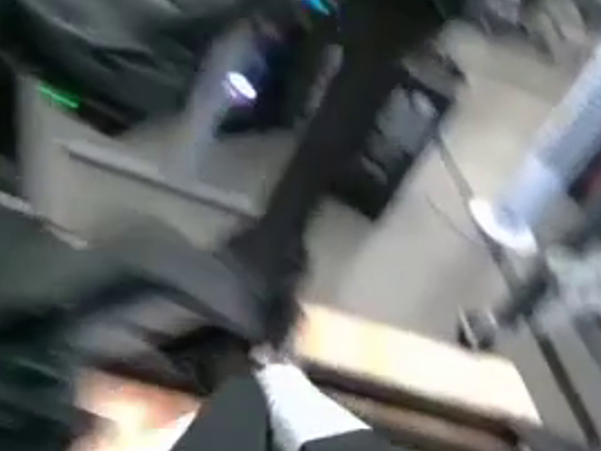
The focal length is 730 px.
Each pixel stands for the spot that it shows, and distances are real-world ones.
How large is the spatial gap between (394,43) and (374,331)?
18.35 inches

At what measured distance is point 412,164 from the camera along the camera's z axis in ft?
8.41

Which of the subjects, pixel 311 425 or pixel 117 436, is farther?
pixel 117 436

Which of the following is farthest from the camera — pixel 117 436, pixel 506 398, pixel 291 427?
pixel 506 398

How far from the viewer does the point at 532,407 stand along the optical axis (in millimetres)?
881

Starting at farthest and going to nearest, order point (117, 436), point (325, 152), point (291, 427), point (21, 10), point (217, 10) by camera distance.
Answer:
point (117, 436) > point (325, 152) > point (217, 10) > point (21, 10) > point (291, 427)

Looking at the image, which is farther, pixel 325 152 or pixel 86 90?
pixel 325 152

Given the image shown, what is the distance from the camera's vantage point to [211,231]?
2.24 metres

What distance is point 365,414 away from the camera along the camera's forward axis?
0.72 meters

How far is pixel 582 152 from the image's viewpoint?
9.274 feet

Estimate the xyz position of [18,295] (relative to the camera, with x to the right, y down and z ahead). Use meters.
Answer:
(-0.073, 0.018, 0.180)

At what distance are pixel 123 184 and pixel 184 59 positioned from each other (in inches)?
78.52

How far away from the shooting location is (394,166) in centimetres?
258.0

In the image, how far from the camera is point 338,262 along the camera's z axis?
7.833ft

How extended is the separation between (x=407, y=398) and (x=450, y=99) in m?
1.82

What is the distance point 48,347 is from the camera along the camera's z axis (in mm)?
186

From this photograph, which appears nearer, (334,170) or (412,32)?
(412,32)

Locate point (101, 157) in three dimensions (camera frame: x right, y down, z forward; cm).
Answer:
(-63.3, -21.8, 226.4)

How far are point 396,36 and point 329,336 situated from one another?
1.413 feet

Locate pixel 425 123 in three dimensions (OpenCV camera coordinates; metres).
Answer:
(0.398, -0.328, 2.504)

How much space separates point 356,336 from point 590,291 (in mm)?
1176

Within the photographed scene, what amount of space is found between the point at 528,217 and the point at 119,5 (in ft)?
9.44

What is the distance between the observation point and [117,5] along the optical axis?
10.06 inches
